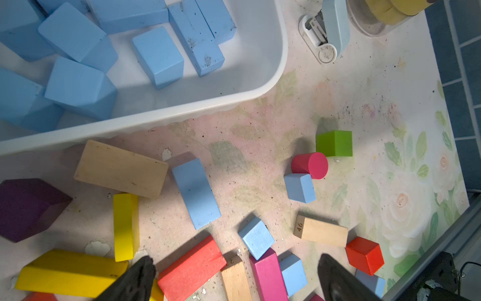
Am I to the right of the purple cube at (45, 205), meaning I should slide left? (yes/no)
yes
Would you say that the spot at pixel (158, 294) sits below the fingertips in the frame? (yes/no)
yes
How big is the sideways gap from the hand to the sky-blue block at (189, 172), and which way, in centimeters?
4.4 centimeters left
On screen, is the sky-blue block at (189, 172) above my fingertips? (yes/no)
yes
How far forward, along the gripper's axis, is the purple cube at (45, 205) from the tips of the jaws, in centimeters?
3.0 centimeters
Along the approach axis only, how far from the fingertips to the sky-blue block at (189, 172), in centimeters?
7.7 centimeters
